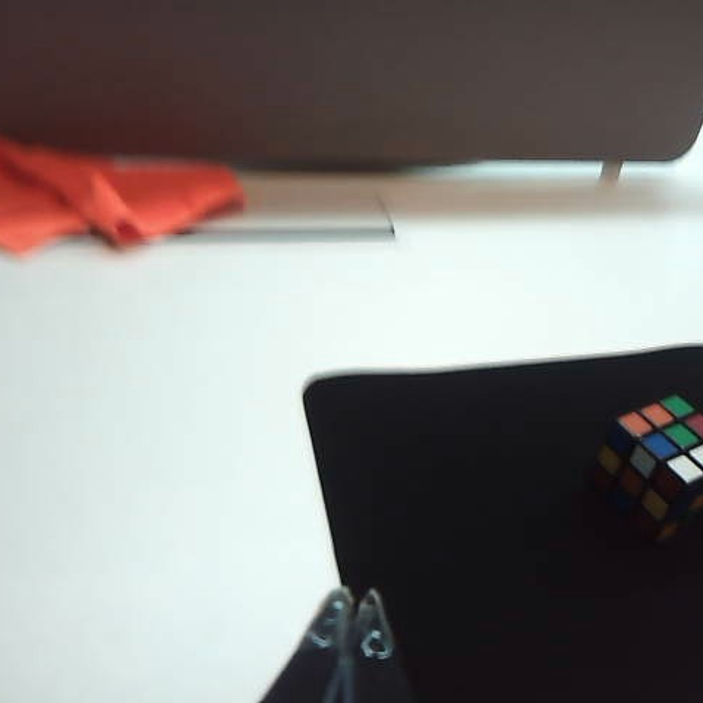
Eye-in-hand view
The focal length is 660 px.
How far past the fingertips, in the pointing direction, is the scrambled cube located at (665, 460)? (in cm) 23.8
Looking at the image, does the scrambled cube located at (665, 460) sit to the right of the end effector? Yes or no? Yes.
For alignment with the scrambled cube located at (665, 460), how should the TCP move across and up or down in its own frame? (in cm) 14.6 to the right, then 15.7 down
